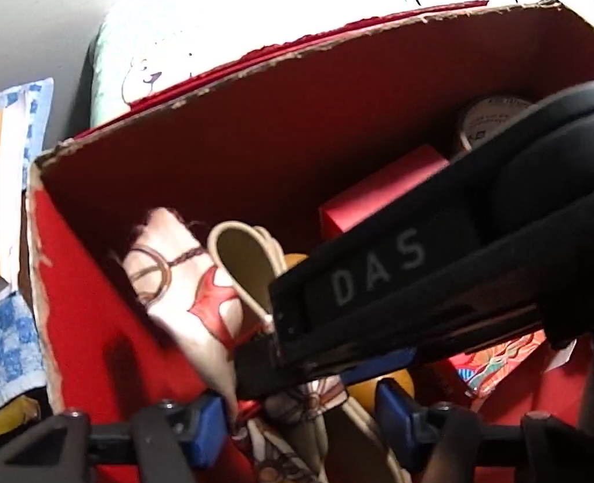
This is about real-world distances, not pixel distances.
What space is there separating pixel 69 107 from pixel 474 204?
64.2 centimetres

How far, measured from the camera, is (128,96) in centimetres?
37.1

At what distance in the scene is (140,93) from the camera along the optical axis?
0.370 meters

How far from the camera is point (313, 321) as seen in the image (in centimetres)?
7.8

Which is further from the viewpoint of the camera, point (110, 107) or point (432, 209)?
point (110, 107)

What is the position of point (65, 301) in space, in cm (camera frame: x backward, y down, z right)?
(-14.0, 2.0, -8.4)

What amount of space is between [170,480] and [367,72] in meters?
0.185

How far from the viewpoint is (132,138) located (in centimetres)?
16.8

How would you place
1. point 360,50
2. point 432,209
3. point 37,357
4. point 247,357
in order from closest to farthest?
1. point 432,209
2. point 247,357
3. point 360,50
4. point 37,357

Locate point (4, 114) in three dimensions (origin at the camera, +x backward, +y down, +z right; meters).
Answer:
(-0.398, -0.154, -0.335)

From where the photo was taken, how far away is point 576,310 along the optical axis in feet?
0.234

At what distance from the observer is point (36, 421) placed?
10.00 inches

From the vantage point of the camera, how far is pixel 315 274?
0.078 m

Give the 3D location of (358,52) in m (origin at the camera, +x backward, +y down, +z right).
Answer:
(-0.180, -0.086, 0.027)

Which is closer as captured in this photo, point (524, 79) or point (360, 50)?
point (360, 50)

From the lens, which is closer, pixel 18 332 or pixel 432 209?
pixel 432 209

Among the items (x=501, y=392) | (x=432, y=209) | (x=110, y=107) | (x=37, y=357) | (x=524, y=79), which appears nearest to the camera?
(x=432, y=209)

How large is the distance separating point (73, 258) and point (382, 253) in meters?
0.146

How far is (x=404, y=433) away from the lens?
0.102 meters

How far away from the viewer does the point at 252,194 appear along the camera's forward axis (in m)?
0.227

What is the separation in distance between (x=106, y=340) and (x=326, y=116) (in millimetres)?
143

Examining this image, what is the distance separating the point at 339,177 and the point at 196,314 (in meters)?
0.141

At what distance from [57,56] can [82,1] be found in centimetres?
8.8
